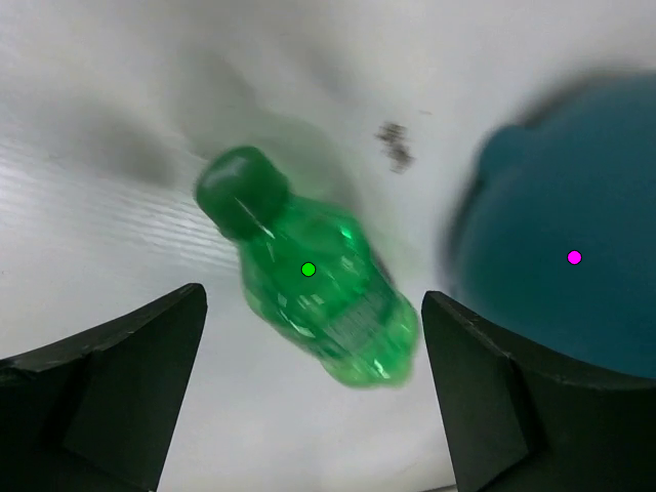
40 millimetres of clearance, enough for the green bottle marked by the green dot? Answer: No
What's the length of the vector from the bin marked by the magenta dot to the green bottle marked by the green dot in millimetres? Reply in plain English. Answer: About 109 millimetres, straight-line.
